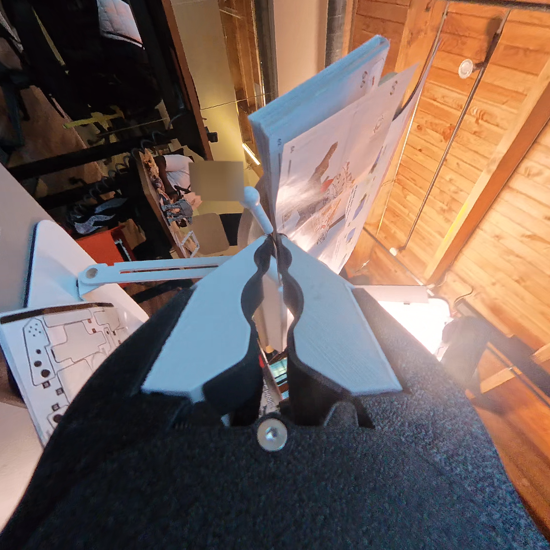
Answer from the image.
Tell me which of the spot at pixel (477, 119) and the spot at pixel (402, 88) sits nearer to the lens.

spot at pixel (402, 88)

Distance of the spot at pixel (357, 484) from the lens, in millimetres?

47

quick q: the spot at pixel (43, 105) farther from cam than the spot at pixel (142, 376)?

Yes

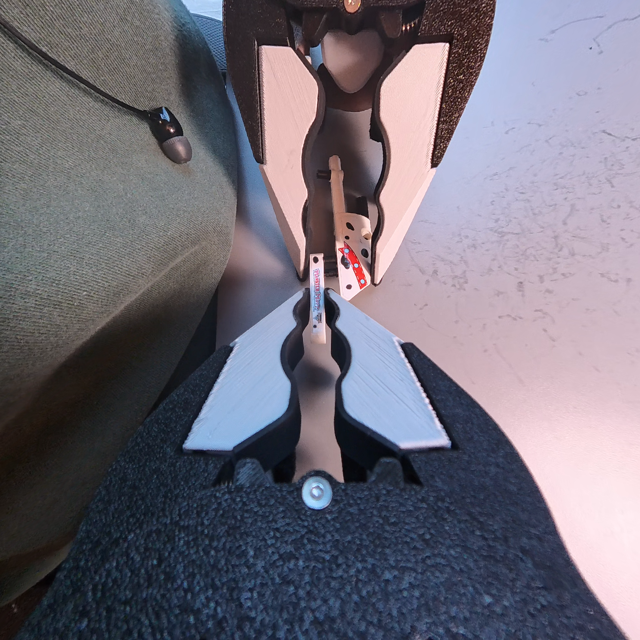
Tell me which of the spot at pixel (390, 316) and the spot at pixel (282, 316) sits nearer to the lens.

spot at pixel (282, 316)

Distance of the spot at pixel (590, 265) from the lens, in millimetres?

166

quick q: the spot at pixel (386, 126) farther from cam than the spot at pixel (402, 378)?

Yes

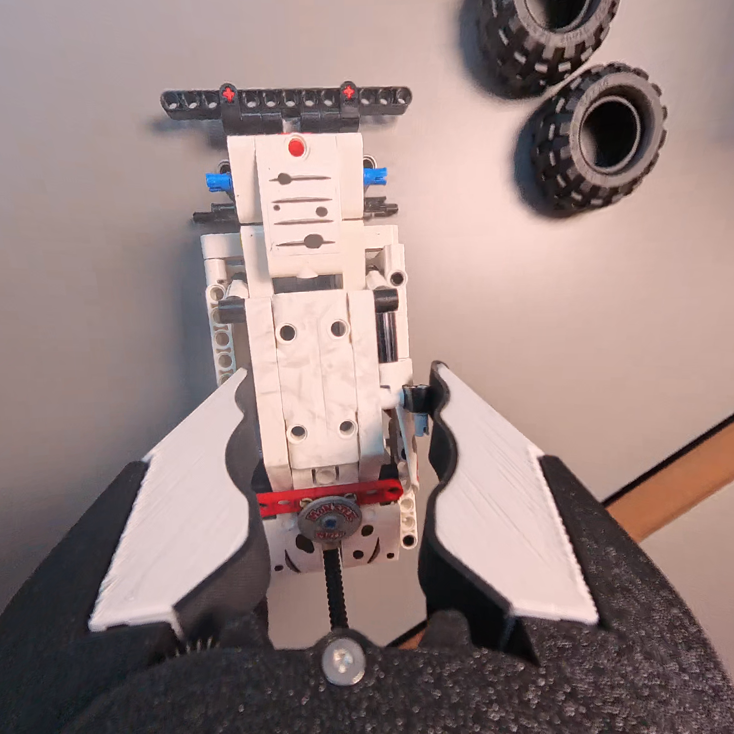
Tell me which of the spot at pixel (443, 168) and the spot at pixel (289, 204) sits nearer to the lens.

spot at pixel (289, 204)

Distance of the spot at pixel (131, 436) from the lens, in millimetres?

204

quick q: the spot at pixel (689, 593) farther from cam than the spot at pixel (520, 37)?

Yes

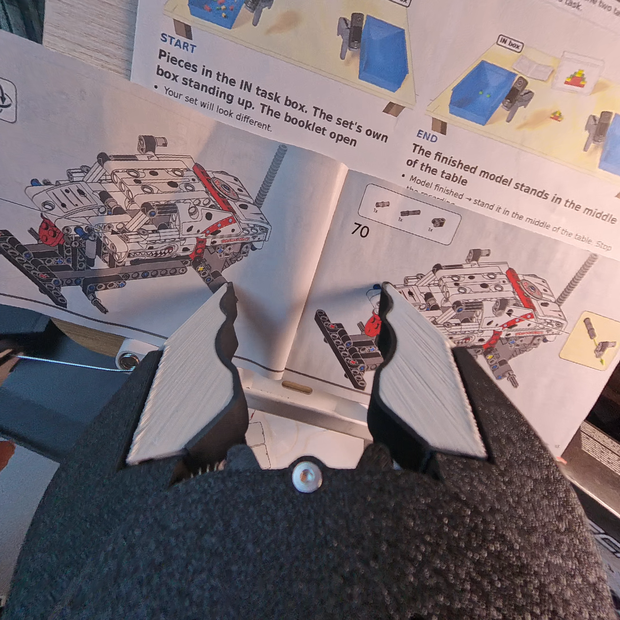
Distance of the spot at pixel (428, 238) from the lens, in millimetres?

139

